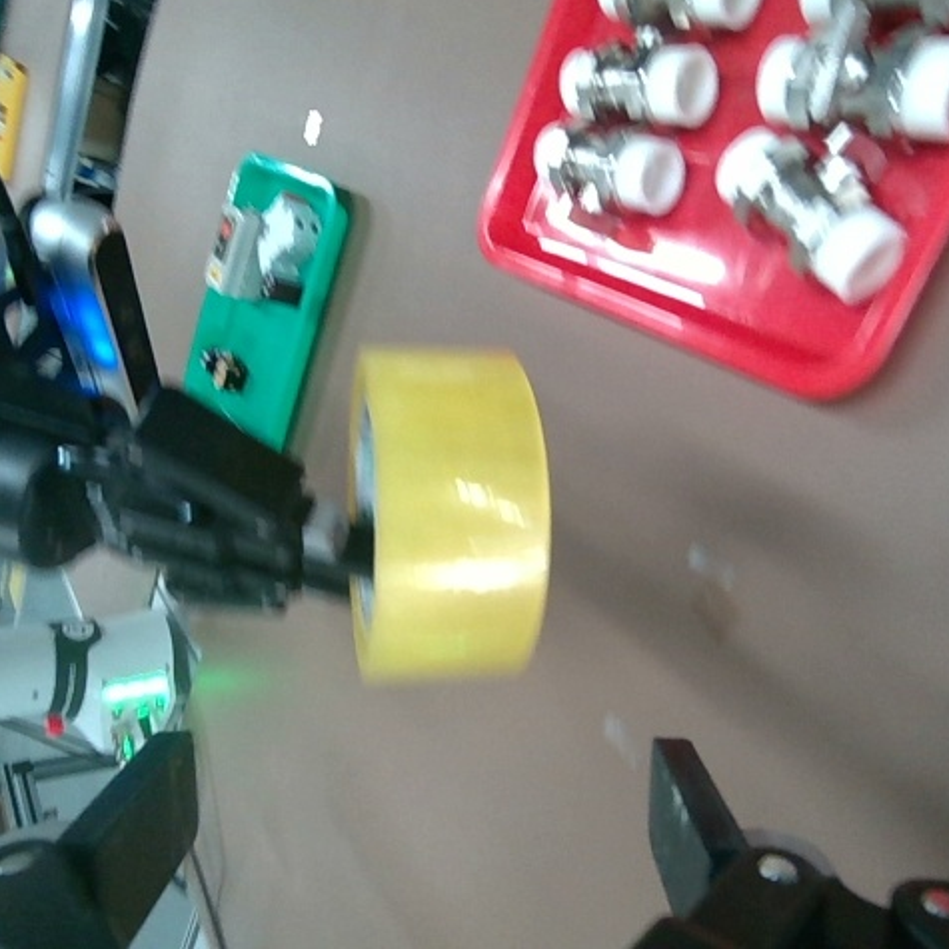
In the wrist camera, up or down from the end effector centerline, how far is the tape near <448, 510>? About 3.4 centimeters up.
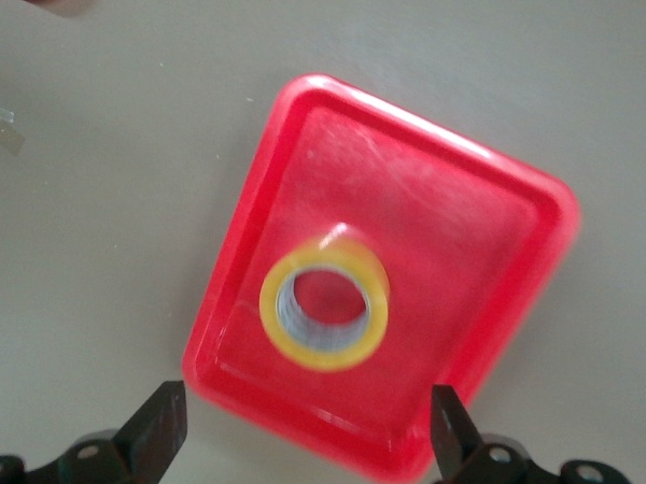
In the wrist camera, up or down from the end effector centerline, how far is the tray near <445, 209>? About 6.5 centimeters up.
